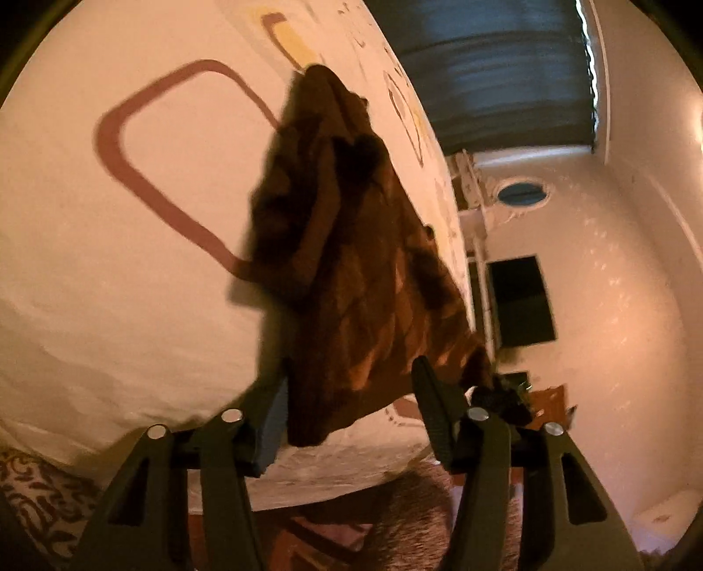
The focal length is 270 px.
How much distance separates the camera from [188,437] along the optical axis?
2.47 inches

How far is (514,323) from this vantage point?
1.925 meters

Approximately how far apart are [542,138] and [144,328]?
3.966 metres

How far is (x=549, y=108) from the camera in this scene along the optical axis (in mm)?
1988

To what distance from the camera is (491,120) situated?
240.3 centimetres

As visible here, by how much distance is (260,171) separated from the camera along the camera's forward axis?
12.6 cm

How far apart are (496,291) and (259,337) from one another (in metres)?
2.403

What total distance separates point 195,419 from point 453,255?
2.817 feet

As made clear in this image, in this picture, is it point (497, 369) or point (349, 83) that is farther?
point (497, 369)

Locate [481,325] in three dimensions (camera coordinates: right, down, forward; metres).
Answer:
(1.017, 0.249, 1.970)

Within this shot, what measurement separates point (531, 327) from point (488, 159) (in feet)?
7.656

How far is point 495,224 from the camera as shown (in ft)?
8.470

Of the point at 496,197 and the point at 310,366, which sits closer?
the point at 310,366

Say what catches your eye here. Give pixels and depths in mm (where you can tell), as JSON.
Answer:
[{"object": "dark screen", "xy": [521, 299], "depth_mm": 1983}, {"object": "dark curtain", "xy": [483, 66]}, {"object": "brown checked garment", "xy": [352, 246]}, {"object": "cream patterned bed sheet", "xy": [132, 308], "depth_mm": 66}]

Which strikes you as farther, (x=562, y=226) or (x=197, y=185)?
(x=562, y=226)

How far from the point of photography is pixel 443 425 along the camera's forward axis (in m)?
0.074

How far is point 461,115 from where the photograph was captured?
2.434 m

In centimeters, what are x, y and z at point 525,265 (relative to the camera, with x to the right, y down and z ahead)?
(157.3, -26.2, 210.0)
